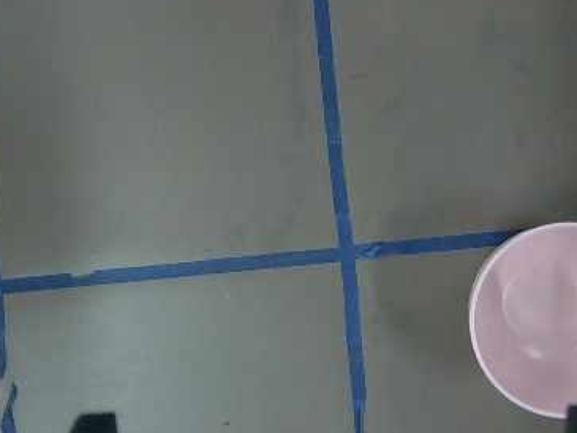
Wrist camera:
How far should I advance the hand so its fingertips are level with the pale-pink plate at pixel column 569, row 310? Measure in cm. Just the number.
32.6
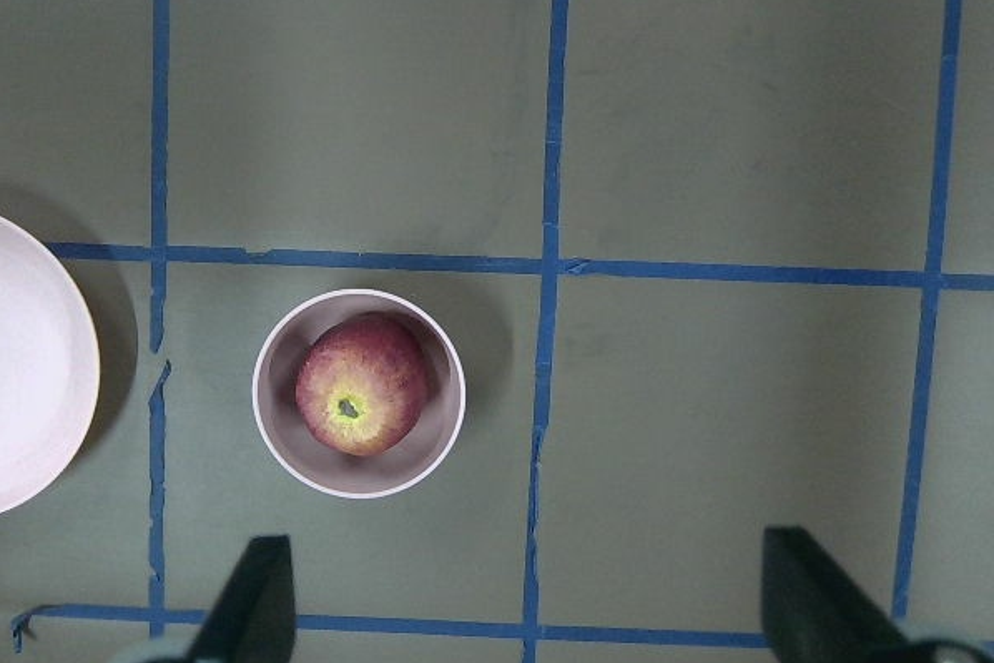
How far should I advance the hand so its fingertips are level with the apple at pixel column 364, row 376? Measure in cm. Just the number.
25.7
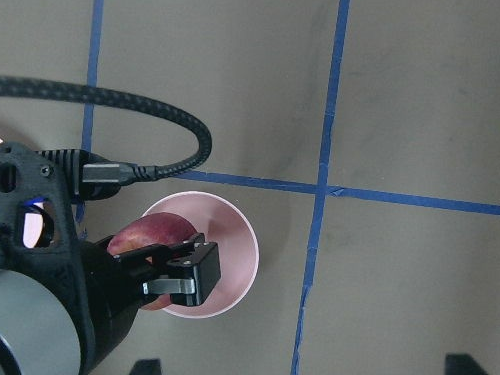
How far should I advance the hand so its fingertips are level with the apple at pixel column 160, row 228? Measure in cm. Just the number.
21.2
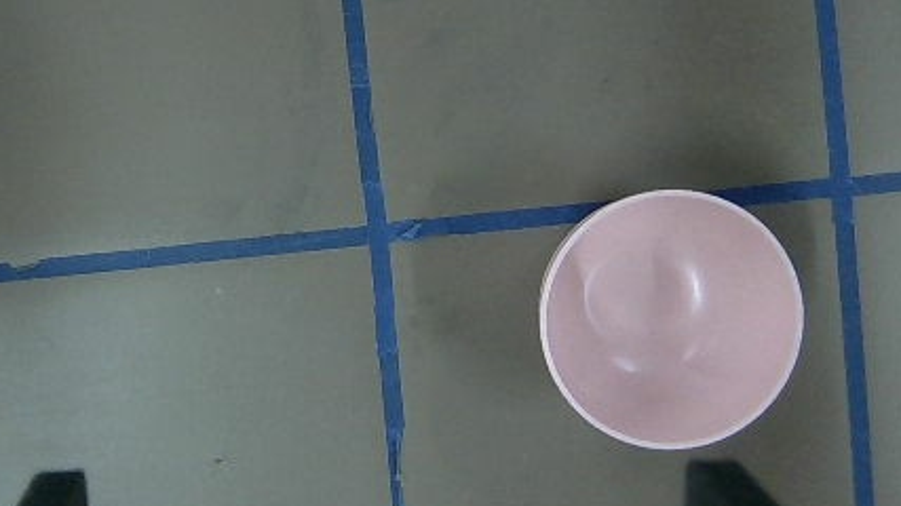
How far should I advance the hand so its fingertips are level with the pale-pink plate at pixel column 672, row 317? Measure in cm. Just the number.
33.0
